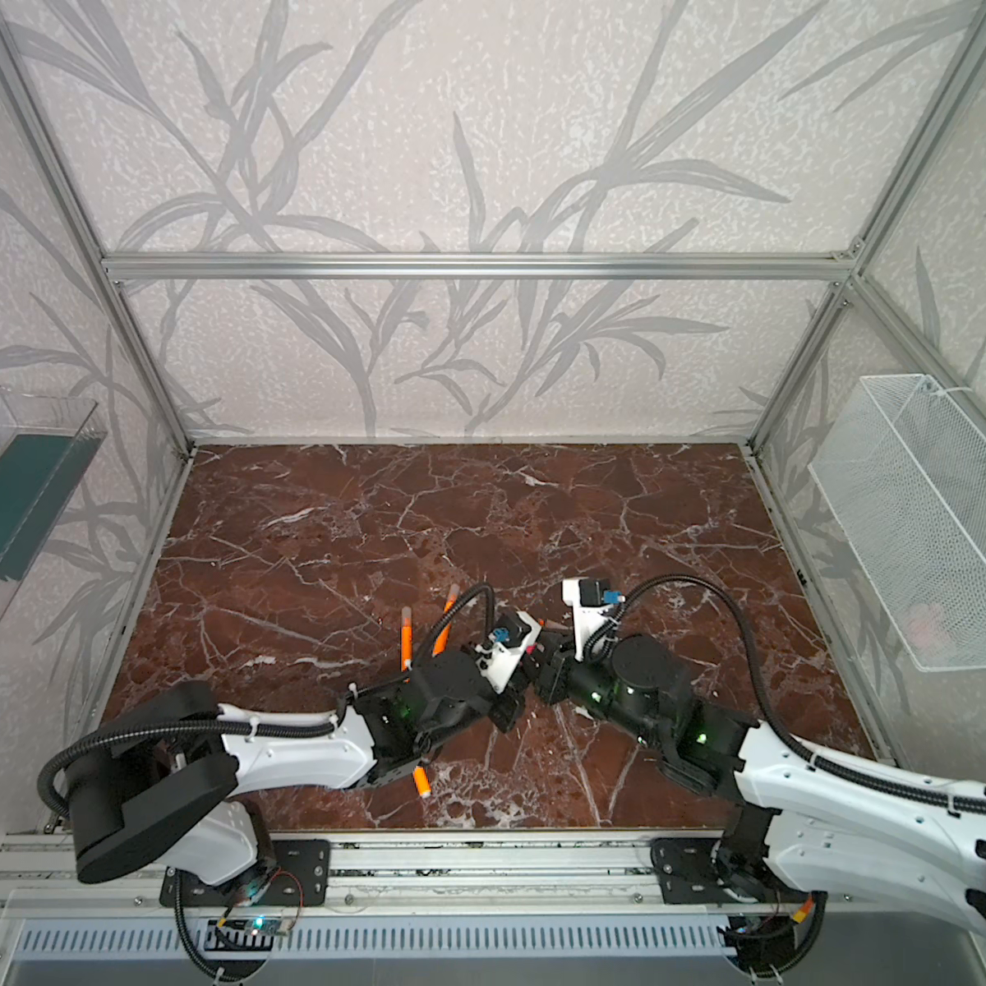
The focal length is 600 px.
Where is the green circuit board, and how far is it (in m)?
(260, 925), 0.719 m
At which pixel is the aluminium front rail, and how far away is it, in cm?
(375, 878), 76.3 cm
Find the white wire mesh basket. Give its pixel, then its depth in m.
(972, 577), 0.635 m
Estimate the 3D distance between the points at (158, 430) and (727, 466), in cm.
113.6
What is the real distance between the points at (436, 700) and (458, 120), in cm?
75.1
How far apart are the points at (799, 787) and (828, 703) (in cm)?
45.7
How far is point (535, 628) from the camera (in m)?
0.692
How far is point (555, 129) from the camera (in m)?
0.839
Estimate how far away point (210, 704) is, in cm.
47.8
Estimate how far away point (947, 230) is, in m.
0.822
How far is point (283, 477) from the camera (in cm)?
118.6
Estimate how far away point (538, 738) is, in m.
0.864
